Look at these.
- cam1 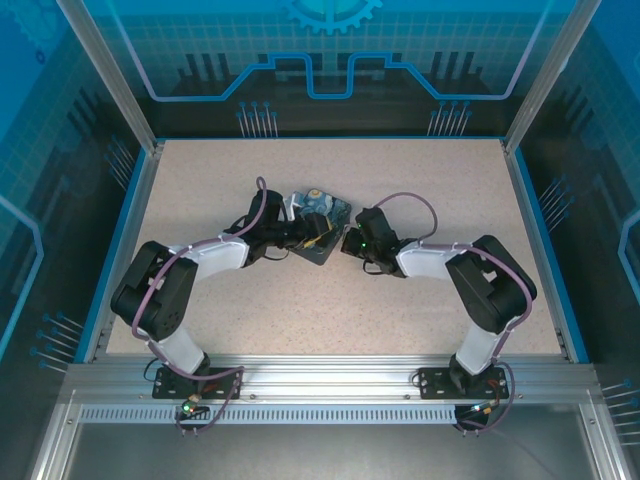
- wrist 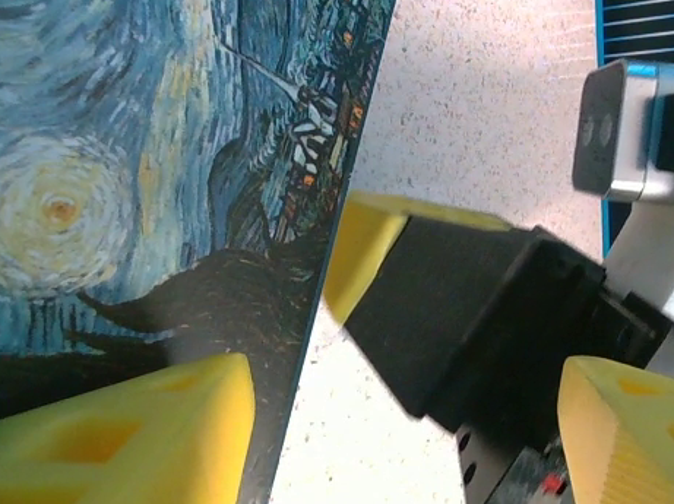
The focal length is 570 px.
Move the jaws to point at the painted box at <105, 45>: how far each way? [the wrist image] Left 0.045 m and up 0.052 m.
